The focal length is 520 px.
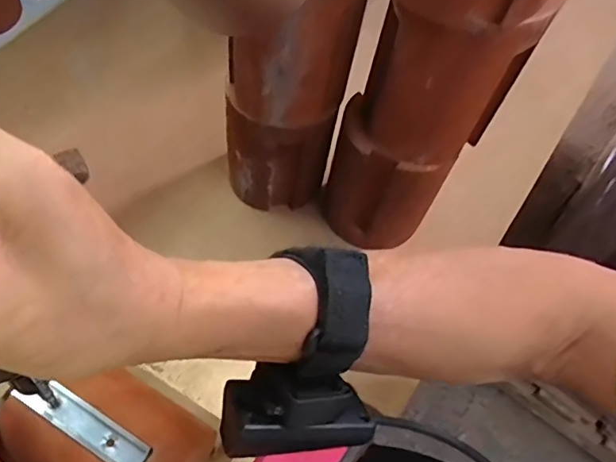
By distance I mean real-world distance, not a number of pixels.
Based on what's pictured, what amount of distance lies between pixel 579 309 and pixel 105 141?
389 mm

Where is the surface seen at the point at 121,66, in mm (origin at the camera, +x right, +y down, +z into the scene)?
(-179, -156, 488)

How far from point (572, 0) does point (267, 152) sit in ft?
1.739

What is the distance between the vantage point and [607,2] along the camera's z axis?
0.652m

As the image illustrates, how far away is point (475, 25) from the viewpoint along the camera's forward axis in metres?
0.253

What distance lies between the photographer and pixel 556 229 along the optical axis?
1442mm

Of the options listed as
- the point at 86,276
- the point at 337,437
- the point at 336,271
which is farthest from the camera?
the point at 337,437

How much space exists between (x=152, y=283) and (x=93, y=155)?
0.324 meters

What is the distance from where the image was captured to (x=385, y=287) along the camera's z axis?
23.5cm

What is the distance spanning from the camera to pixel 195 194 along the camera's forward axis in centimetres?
43.4

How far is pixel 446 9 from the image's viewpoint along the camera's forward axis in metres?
0.244

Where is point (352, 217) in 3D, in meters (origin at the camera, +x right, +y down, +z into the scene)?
(0.033, -0.010, 0.410)

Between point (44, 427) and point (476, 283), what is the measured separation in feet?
0.745

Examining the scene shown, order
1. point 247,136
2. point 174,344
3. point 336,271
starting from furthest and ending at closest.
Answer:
1. point 247,136
2. point 336,271
3. point 174,344

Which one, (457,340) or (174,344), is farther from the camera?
(457,340)

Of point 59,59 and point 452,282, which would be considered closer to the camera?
point 452,282

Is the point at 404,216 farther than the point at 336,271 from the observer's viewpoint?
Yes

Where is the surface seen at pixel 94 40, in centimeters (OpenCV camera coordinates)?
(-21.0, -18.5, 50.0)

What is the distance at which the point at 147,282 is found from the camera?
0.169 metres

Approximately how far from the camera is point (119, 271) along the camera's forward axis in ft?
0.514

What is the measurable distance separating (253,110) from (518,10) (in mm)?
153

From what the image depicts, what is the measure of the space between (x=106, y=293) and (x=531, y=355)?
0.658 feet

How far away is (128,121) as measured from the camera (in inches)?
18.37
